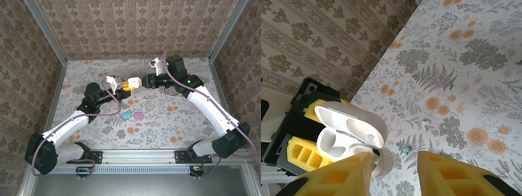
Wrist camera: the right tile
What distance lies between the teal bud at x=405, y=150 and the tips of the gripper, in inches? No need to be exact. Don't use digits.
fourteen inches
